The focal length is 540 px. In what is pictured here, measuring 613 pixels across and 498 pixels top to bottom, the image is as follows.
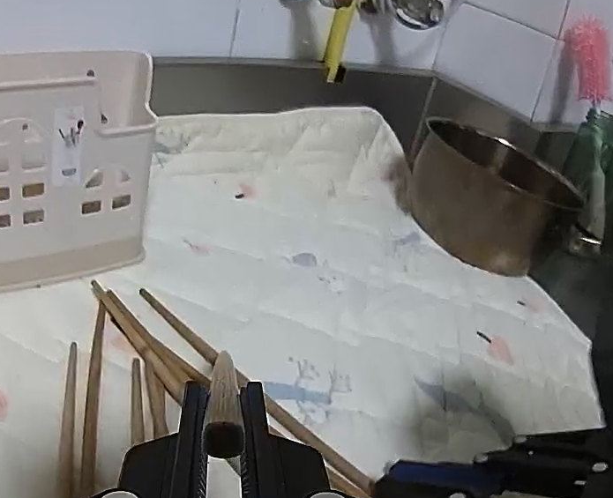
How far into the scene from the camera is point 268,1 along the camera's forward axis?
1.625 feet

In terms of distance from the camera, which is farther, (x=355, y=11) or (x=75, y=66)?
(x=355, y=11)

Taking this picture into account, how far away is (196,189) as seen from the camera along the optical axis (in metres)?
0.482

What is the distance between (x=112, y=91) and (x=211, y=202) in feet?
0.505

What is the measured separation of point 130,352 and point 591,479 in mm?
261

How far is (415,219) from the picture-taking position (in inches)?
21.37

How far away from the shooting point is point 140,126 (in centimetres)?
32.3

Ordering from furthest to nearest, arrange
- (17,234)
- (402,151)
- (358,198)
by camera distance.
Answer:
(402,151)
(358,198)
(17,234)

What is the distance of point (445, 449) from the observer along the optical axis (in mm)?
305

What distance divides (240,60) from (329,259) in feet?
0.701

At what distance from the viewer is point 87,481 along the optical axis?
22.7 centimetres

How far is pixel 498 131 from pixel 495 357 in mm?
347

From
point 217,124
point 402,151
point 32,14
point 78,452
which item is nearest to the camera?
point 78,452

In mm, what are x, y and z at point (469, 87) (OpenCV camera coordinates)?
(218, -209, 670)

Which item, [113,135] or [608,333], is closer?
[608,333]

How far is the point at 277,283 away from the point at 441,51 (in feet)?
1.508

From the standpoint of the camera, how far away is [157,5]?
0.427 m

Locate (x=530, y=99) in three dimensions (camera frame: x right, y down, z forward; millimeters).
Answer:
(282, -183, 617)

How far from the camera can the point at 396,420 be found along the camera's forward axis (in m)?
0.317

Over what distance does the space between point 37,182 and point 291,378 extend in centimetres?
19.6

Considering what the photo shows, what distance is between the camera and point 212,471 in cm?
25.5

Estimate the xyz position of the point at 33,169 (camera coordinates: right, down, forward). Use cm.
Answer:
(-15.9, -4.8, 28.9)

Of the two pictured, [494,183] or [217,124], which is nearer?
[494,183]
